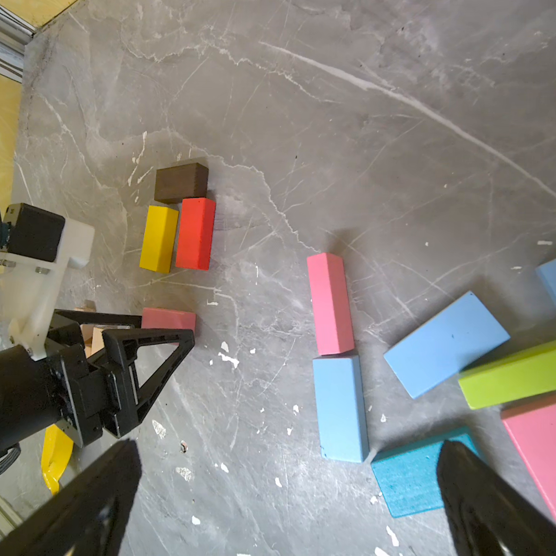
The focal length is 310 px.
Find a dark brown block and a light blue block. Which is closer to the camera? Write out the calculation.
Dark brown block: at (181, 182), depth ~ 29.7 cm
Light blue block: at (341, 408), depth ~ 20.2 cm
Depths: 20.2 < 29.7
Closer: light blue block
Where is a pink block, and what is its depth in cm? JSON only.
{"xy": [330, 303], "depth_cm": 19.7}
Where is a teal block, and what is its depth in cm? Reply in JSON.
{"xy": [410, 475], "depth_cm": 17.8}
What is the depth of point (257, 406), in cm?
25.3
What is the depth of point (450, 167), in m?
0.193
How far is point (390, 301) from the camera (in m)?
0.205
